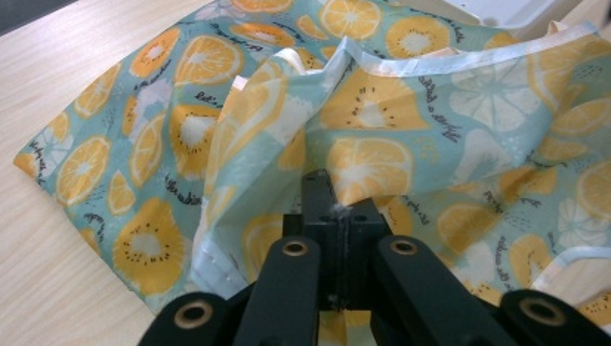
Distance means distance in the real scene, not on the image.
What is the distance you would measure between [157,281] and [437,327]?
20.9 centimetres

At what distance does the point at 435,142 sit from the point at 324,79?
4.9 centimetres

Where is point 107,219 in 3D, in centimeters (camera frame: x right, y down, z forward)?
(-14.2, 3.3, 22.7)

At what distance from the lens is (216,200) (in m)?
0.11

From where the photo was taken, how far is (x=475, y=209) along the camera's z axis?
0.23 metres

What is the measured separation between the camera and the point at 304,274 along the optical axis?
0.208ft

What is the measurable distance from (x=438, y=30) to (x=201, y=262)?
0.809 feet

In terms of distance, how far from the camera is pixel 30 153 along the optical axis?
26.7 centimetres

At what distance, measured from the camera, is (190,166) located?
209mm

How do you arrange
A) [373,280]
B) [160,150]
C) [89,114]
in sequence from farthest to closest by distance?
[89,114], [160,150], [373,280]

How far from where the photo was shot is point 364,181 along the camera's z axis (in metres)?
0.10

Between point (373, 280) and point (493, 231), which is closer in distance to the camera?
point (373, 280)

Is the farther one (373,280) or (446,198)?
(446,198)

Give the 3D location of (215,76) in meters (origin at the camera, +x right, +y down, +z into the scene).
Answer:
(-0.060, -0.064, 0.212)

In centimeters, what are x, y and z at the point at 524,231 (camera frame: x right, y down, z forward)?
(15.4, 4.1, 22.4)

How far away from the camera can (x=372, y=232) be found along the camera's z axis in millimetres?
81

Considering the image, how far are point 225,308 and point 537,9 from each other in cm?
41.8

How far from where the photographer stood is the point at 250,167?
11.0cm

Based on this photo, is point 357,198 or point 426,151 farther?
point 426,151

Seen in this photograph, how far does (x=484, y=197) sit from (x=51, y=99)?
390 millimetres

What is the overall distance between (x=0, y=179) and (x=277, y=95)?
285 millimetres

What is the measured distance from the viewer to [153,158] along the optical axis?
224mm

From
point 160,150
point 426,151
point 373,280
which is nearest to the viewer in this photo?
point 373,280
